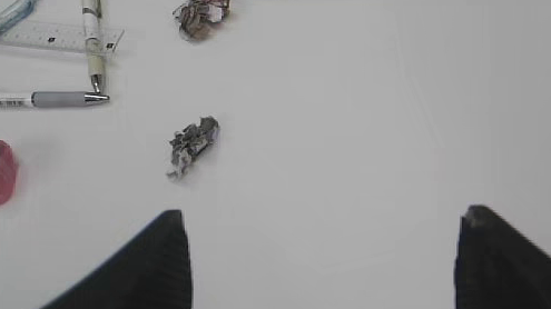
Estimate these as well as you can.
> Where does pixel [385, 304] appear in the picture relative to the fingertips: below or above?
Below
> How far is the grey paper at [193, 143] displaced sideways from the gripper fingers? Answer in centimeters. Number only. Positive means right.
-8.6
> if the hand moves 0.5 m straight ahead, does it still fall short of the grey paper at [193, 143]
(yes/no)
No
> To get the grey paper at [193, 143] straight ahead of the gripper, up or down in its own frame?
down
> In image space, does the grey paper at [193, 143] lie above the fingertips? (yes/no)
Yes
